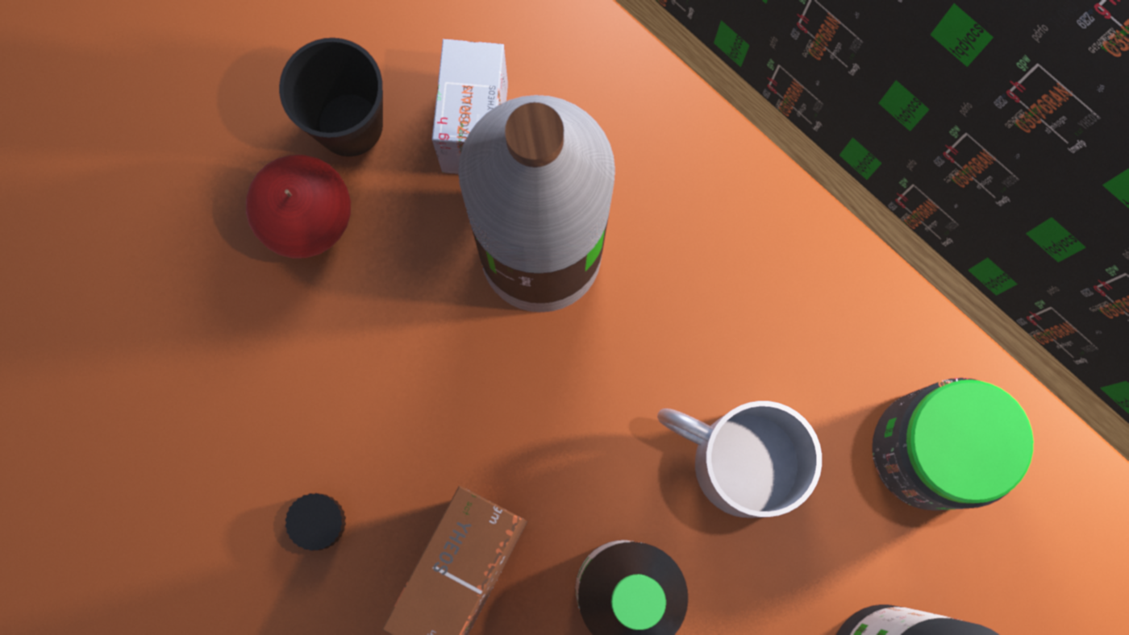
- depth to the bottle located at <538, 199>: 739 millimetres
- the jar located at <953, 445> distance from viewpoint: 885 millimetres
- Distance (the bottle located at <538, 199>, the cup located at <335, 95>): 333 millimetres
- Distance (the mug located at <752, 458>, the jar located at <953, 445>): 151 millimetres
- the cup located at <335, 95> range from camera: 1016 millimetres
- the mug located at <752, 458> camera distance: 982 millimetres
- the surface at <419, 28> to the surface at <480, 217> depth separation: 263 millimetres
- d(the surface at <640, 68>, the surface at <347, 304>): 278 millimetres
